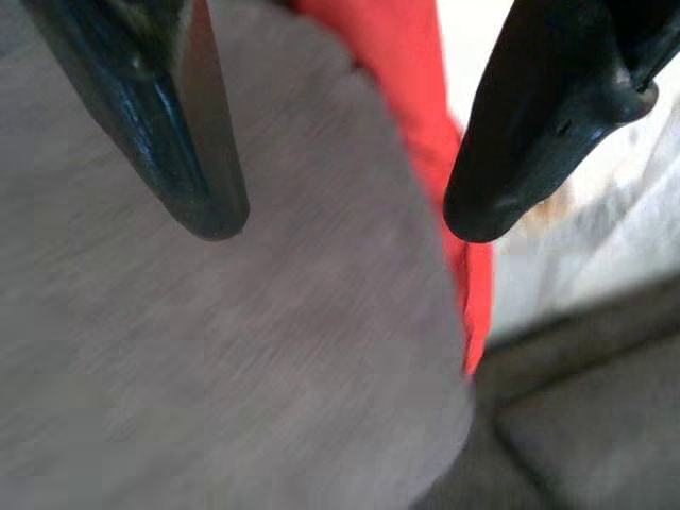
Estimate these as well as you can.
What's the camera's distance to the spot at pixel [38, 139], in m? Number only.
0.146

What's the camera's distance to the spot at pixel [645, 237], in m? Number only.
1.001

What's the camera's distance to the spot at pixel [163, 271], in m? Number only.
0.145

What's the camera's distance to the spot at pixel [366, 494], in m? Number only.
0.195

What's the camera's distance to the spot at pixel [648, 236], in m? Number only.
1.002

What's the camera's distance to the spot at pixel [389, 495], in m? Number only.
0.203

